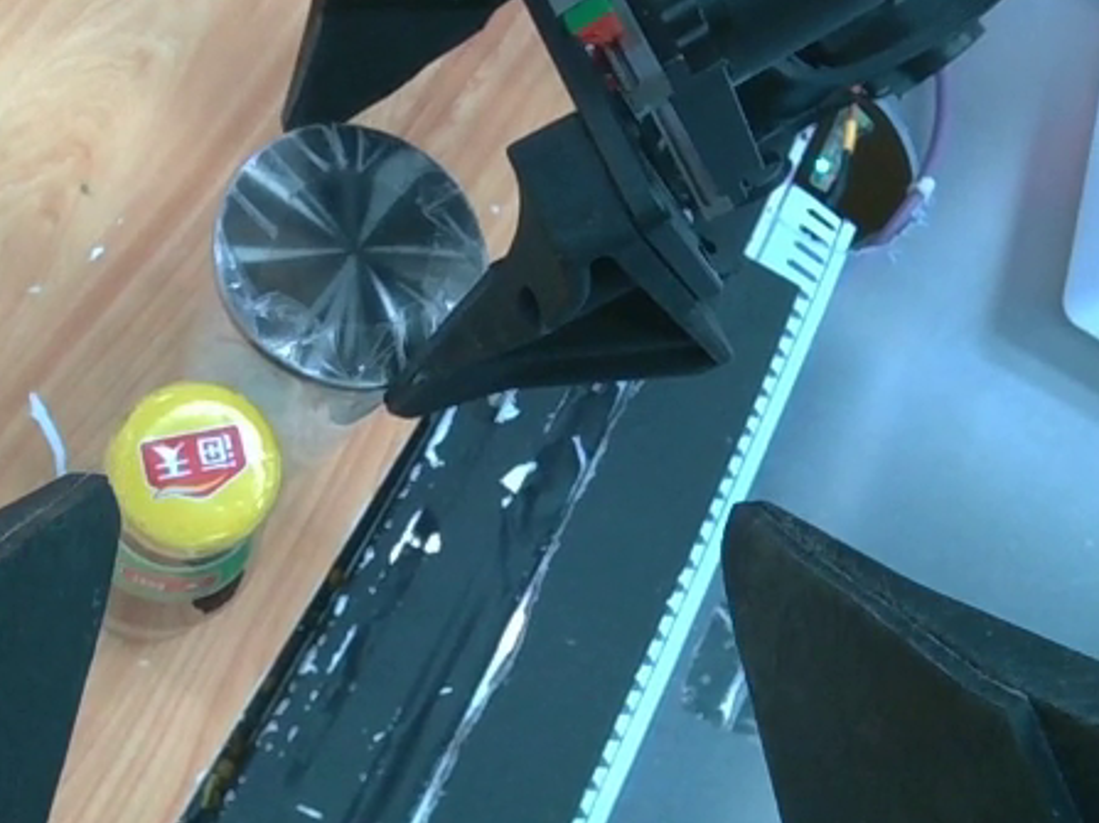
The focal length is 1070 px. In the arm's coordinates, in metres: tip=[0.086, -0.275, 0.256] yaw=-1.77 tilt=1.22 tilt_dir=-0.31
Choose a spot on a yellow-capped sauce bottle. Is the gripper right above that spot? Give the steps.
Yellow-capped sauce bottle: at (195, 465)
Going straight down, the gripper lands at: (224, 644)
Error right in the picture ≈ -0.027 m
Error up in the picture ≈ 0.017 m
Picture right, in the arm's axes = (cos(yaw), sin(yaw)) = (cos(-1.77), sin(-1.77)) = (-0.198, -0.980)
Picture up, in the arm's axes = (-sin(yaw), cos(yaw)) = (0.980, -0.198)
Move = error right * picture right + error up * picture up = -0.027 * (-0.198, -0.980) + 0.017 * (0.980, -0.198) = (0.022, 0.023) m
Target = tip + move = (0.086, -0.275) + (0.022, 0.023) = (0.108, -0.252) m
Distance to move = sqrt(0.022^2 + 0.023^2) = 0.032 m
Lined up (within 0.02 m)? 0.032 >= 0.02, so no
